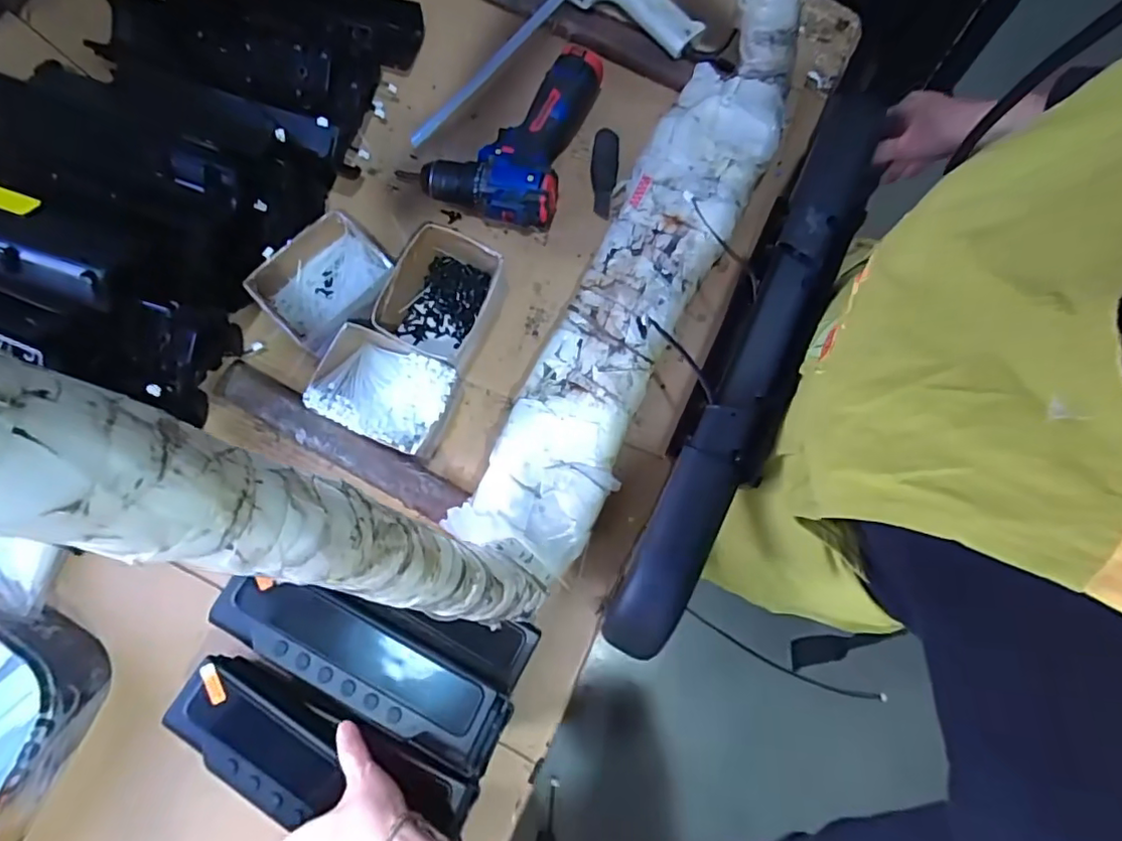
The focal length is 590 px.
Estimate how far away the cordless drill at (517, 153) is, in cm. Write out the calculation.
Edge pixels: (422, 193), (602, 61)
Physical span ≈ 24.0 cm
Span in the image = sqrt((602 - 422)^2 + (193 - 61)^2) = 223 px
Distance = focal length * physical span / span in the image = 590 * 24.0 / 223 = 63.5 cm
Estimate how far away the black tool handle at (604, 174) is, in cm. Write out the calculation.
Edge pixels: (606, 128), (601, 218)
Physical span ≈ 9.9 cm
Span in the image = sqrt((606 - 601)^2 + (218 - 128)^2) = 90 px
Distance = focal length * physical span / span in the image = 590 * 9.9 / 90 = 64.9 cm
